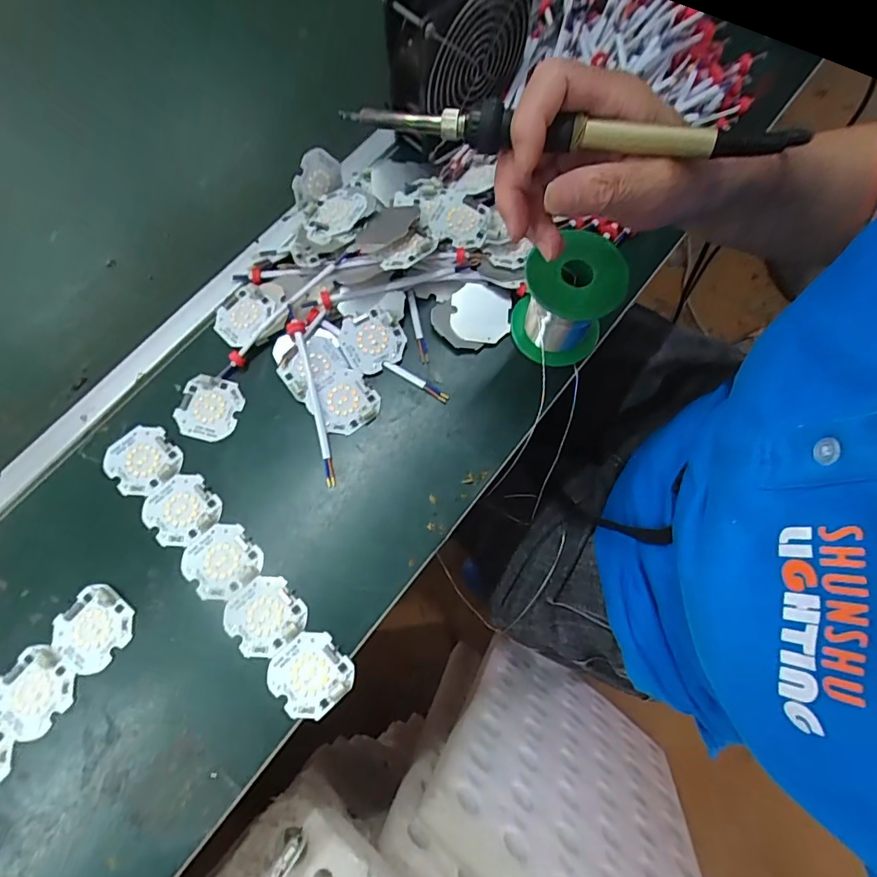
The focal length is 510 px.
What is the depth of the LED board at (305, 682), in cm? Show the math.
Endpoints: (285, 712), (350, 659)
True span ≈ 5.3 cm
Span in pixels = √((350 − 285)² + (712 − 659)²) = 84 px
Depth = focal length × true span ÷ span in pixels = 510 × 5.3 ÷ 84 = 32.2 cm
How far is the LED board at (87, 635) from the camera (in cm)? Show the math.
Endpoints: (123, 599), (64, 661)
True span ≈ 5.6 cm
Span in pixels = √((123 − 64)² + (661 − 599)²) = 86 px
Depth = focal length × true span ÷ span in pixels = 510 × 5.6 ÷ 86 = 33.2 cm
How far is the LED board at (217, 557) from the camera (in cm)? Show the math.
Endpoints: (197, 594), (258, 546)
True span ≈ 5.2 cm
Span in pixels = √((258 − 197)² + (594 − 546)²) = 78 px
Depth = focal length × true span ÷ span in pixels = 510 × 5.2 ÷ 78 = 34.0 cm
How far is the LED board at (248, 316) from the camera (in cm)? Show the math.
Endpoints: (263, 291), (220, 337)
True span ≈ 4.9 cm
Span in pixels = √((263 − 220)² + (337 − 291)²) = 63 px
Depth = focal length × true span ÷ span in pixels = 510 × 4.9 ÷ 63 = 39.7 cm
